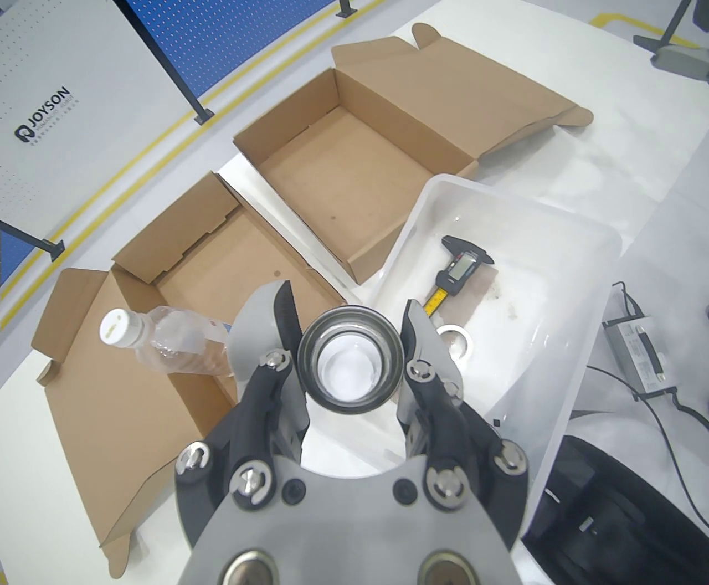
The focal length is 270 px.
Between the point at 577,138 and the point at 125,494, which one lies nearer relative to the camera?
the point at 125,494

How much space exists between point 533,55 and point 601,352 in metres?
0.975

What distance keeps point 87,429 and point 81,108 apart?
2164 mm

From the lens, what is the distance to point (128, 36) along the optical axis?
54.02 inches

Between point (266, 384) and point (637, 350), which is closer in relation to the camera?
point (266, 384)

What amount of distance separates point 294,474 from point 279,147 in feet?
1.777

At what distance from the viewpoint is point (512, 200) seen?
0.267 m

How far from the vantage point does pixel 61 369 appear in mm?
415

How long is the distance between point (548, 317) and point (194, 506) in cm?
37.8

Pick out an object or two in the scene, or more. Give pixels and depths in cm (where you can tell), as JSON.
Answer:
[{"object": "white ring", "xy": [457, 338]}, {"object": "clear plastic bin", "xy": [553, 210]}, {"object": "clear plastic bottle", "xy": [166, 344]}, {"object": "short metal ring sleeve", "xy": [314, 388]}, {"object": "digital caliper", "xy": [462, 266], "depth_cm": 33.6}]

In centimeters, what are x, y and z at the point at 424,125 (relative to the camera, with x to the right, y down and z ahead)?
(10.3, -24.8, 35.8)

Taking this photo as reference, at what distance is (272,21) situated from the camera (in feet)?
5.975

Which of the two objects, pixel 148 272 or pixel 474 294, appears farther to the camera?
pixel 148 272

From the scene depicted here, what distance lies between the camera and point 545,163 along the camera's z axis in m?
0.377

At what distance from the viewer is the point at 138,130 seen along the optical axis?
1746 mm

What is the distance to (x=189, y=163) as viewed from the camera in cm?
179.5

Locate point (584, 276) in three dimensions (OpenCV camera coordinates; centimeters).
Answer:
(27.7, -3.4, 30.0)

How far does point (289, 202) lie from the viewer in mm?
439
